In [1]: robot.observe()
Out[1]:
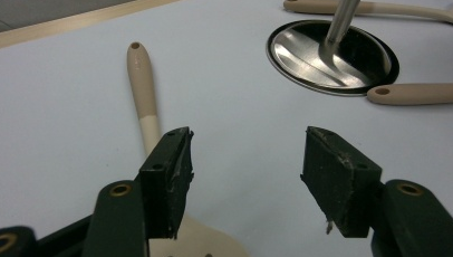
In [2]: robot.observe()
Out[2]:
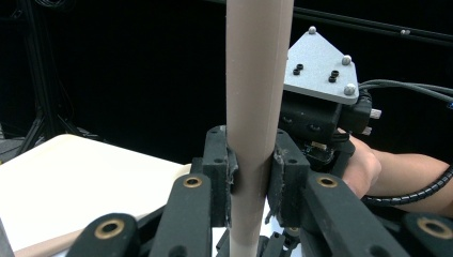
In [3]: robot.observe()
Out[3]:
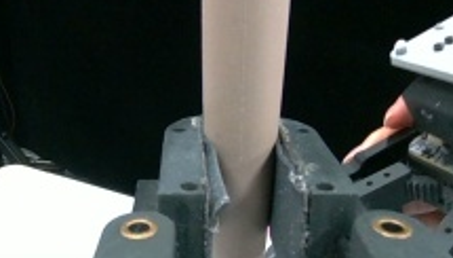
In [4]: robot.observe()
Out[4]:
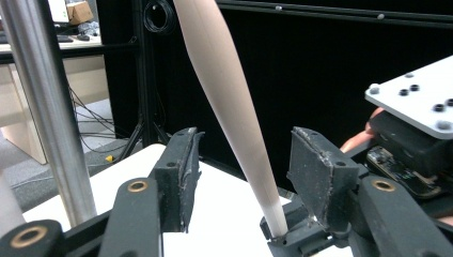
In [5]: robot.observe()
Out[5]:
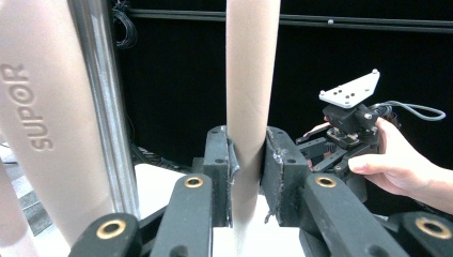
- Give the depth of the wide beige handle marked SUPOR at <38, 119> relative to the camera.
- 2.4 inches
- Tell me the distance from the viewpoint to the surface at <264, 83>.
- 3.2 inches
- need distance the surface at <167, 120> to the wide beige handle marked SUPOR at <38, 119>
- 52.2 inches
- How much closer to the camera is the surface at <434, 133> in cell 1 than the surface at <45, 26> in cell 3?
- 41.5 inches
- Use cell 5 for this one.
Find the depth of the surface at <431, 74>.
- 35.3 inches
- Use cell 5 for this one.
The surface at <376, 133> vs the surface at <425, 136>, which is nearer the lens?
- the surface at <376, 133>
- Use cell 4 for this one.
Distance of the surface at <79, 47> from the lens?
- 39.7 inches
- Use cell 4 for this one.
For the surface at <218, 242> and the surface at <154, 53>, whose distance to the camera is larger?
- the surface at <154, 53>
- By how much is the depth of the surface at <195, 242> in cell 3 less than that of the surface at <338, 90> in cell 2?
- 2.2 inches
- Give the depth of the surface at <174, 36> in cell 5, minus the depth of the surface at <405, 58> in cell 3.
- 36.3 inches
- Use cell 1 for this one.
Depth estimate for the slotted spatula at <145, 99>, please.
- 8.2 inches
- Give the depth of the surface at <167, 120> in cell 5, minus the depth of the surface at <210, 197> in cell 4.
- 34.8 inches
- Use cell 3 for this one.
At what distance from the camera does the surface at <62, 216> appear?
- 20.3 inches
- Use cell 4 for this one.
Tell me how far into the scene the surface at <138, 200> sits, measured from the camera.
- 2.4 inches
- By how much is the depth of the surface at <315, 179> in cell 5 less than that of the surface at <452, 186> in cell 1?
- 4.0 inches
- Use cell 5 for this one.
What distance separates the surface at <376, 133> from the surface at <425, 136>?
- 39.1 inches
